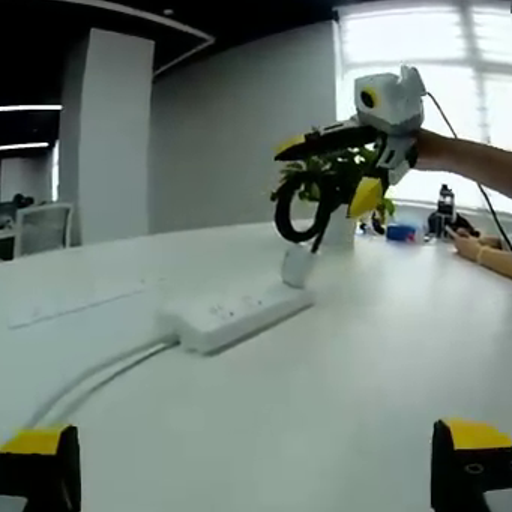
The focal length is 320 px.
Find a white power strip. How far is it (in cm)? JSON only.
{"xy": [209, 325], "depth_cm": 30.0}
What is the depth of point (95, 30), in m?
1.994
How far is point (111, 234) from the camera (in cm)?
290.8
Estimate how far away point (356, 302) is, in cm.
43.1
